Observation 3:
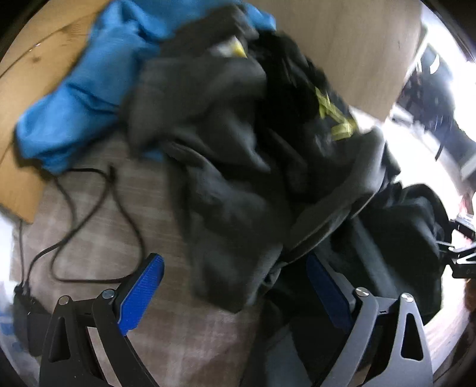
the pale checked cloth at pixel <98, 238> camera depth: 5.4 inches
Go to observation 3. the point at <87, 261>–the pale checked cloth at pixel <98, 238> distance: 1.1 inches
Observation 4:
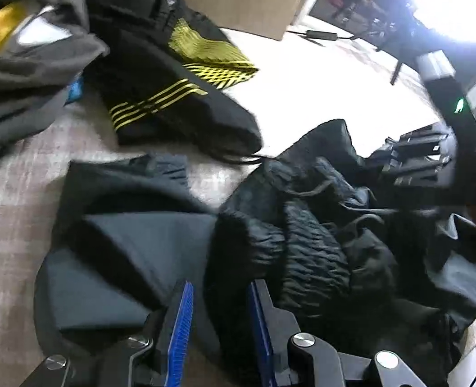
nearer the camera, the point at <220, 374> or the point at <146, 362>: the point at <146, 362>
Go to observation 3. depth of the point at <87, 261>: 4.9 inches
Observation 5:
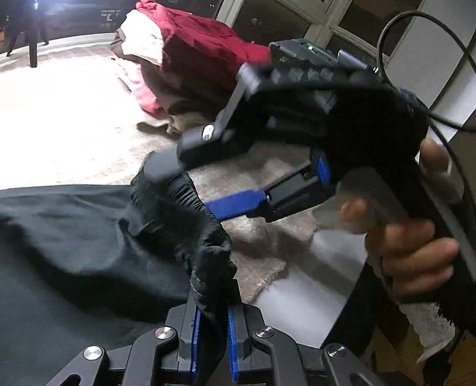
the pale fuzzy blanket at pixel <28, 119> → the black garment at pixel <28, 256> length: 8.0 inches
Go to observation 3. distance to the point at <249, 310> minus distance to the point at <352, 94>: -5.8 inches
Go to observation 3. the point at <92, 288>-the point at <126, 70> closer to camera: the point at <92, 288>
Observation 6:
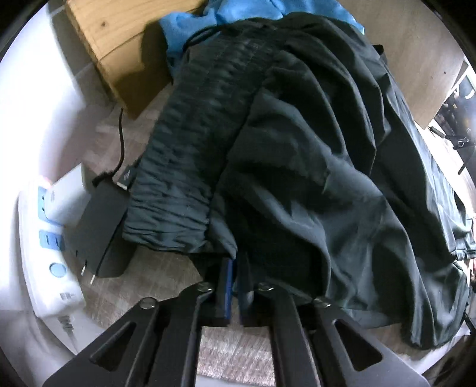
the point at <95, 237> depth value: 3.7 inches
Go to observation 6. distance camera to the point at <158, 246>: 3.6 inches
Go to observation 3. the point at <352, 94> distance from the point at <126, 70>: 15.7 inches
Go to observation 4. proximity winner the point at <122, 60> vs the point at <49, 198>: the point at <49, 198>
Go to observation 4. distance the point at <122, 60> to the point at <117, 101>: 1.6 inches
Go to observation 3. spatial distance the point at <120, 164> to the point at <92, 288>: 5.3 inches
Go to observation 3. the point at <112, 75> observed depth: 5.9 inches
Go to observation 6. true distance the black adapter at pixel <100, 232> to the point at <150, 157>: 2.4 inches
